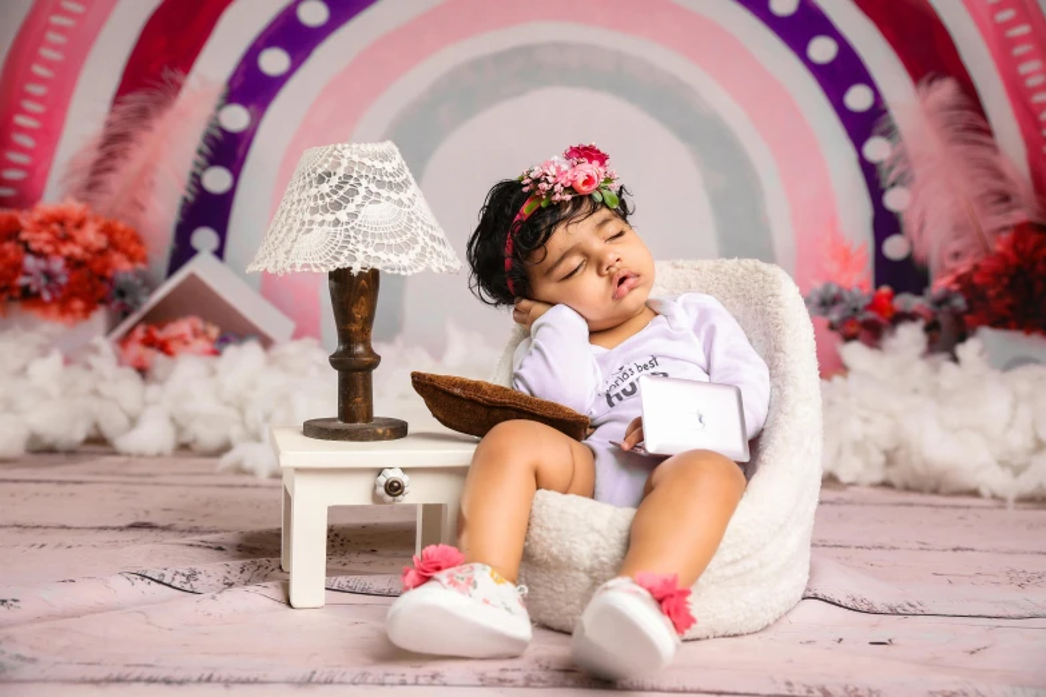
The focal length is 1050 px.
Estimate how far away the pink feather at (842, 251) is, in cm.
283.4
